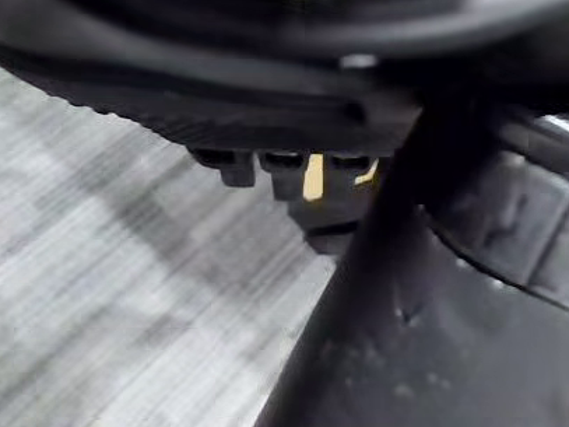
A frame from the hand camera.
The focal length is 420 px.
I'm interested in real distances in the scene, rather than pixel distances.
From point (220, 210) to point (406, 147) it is 58 cm.
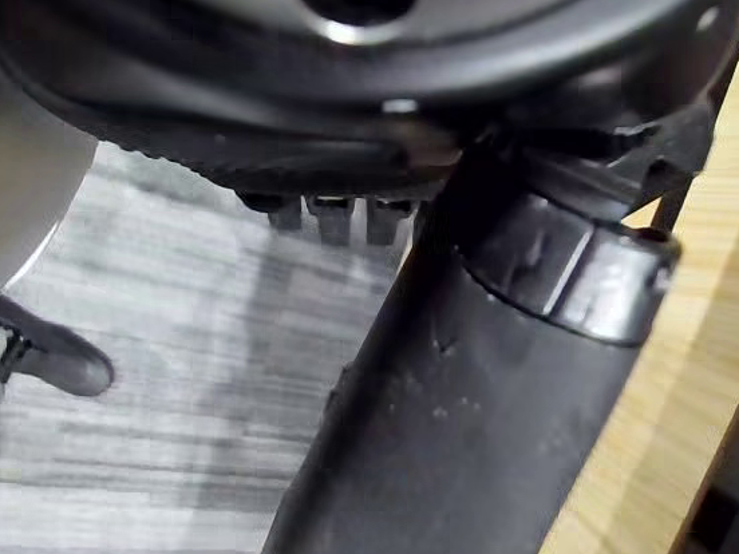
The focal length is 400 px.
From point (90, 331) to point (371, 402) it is 64 cm.
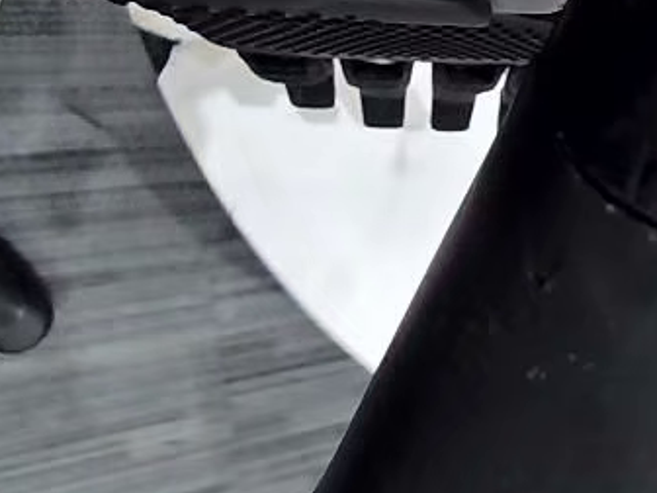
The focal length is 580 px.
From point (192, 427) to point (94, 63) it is 44 cm.
